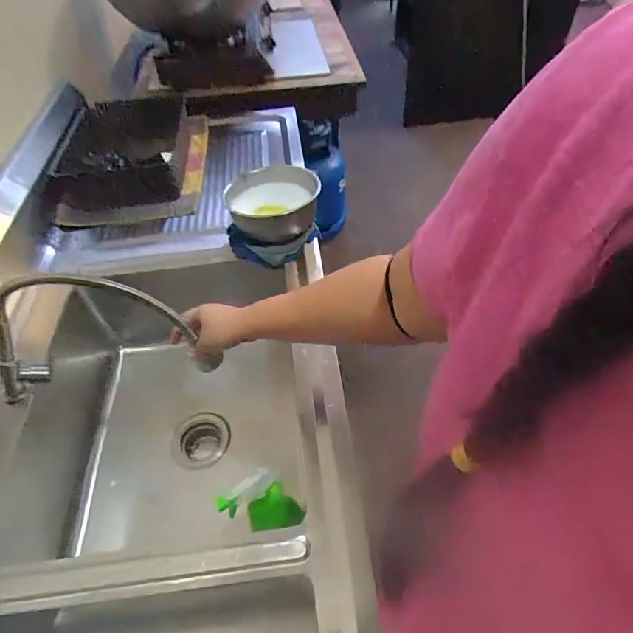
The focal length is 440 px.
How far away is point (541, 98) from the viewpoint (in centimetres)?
19.2

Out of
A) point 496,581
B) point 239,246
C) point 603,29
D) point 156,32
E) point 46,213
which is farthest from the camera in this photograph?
point 156,32

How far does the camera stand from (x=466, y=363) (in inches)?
8.97

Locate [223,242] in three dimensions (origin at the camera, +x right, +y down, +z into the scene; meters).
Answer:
(-0.200, -0.159, 0.939)

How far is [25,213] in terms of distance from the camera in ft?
3.099

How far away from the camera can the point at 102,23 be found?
1409mm

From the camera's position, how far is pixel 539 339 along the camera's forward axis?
17.6 centimetres

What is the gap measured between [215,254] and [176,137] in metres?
0.576

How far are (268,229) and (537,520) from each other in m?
0.735

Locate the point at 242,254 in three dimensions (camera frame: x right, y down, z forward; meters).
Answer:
(-0.144, -0.121, 0.852)

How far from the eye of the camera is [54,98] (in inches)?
42.94

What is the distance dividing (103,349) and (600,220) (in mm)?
998

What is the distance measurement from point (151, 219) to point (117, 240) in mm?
86

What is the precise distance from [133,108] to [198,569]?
1.139 meters

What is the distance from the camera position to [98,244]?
96.1cm

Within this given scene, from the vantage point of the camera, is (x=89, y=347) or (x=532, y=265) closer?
(x=532, y=265)

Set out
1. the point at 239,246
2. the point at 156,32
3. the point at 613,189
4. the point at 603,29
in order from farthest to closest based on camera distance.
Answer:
the point at 156,32 → the point at 239,246 → the point at 603,29 → the point at 613,189

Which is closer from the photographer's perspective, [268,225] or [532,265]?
[532,265]

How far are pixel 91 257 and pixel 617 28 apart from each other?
101.5 centimetres

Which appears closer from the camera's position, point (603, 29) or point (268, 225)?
point (603, 29)

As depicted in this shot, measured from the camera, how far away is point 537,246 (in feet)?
0.638

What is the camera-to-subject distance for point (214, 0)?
1.274m

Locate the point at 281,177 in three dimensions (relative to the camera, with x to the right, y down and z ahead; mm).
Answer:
(-75, -296, 934)
